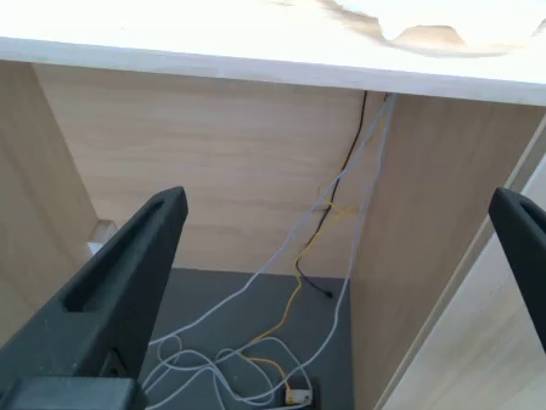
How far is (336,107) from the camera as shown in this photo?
0.84 metres

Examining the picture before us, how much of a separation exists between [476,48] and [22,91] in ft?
2.82

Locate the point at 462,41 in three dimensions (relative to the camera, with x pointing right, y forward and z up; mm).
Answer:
(142, 293, 122)

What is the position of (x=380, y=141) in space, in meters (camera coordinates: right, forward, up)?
(0.234, 0.872, 0.137)

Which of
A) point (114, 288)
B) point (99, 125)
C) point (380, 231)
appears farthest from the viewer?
point (99, 125)

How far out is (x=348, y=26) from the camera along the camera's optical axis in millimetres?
323

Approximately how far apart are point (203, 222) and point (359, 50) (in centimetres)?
89.7

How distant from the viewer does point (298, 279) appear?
4.073 feet

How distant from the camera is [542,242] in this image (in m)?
0.10

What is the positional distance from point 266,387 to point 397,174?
651mm

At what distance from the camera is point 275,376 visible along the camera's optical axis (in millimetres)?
1058

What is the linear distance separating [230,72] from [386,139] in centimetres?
64.1

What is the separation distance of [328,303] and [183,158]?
0.58 meters

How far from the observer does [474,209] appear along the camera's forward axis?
1.408ft

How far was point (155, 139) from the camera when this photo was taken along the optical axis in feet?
3.16

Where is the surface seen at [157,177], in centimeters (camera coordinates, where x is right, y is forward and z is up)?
(-28.3, 104.2, 6.8)

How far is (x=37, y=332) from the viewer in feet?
0.27

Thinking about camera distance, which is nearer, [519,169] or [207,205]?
[519,169]

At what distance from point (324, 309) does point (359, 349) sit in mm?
199

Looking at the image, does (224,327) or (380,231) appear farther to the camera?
(224,327)

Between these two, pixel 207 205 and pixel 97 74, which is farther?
pixel 207 205

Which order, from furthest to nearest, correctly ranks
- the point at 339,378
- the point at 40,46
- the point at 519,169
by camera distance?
the point at 339,378
the point at 519,169
the point at 40,46

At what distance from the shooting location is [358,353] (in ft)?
3.31
